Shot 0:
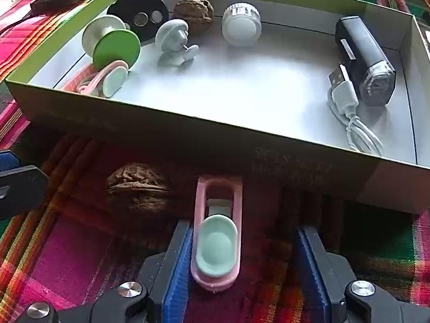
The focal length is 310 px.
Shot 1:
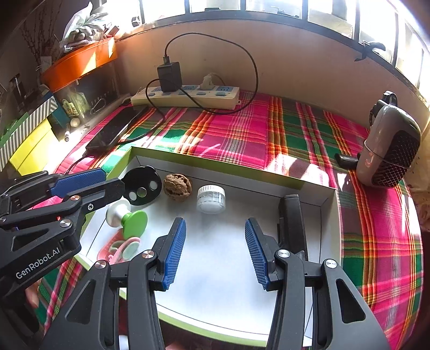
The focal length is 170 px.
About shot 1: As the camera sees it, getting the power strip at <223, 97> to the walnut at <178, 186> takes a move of 52 mm to the left, 165 mm down and 133 mm back.
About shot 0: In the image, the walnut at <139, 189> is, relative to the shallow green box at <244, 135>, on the left.
